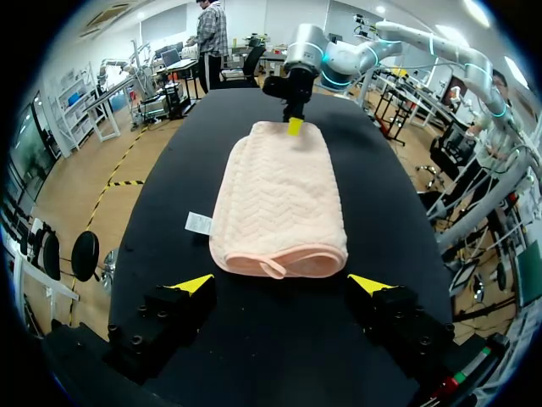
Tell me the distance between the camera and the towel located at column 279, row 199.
That's 0.271 m.
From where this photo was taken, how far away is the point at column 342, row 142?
I'd say 0.457 m.
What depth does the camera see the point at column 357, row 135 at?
Roughly 0.493 m from the viewpoint.
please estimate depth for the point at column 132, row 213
I'd say 0.278 m.
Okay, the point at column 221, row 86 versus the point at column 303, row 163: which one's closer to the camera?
The point at column 303, row 163 is closest.
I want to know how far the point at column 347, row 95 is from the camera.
2.555 m, roughly.
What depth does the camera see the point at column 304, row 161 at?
I'd estimate 0.325 m.
